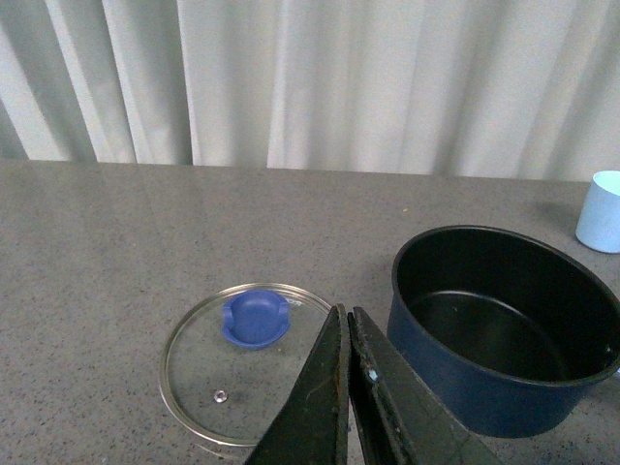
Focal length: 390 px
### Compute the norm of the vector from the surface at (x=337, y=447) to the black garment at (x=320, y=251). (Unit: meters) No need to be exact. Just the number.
not found

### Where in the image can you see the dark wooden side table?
can't see any dark wooden side table

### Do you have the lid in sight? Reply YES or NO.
YES

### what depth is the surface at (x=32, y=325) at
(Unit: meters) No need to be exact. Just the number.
0.37

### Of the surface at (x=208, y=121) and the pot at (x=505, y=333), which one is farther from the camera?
surface at (x=208, y=121)

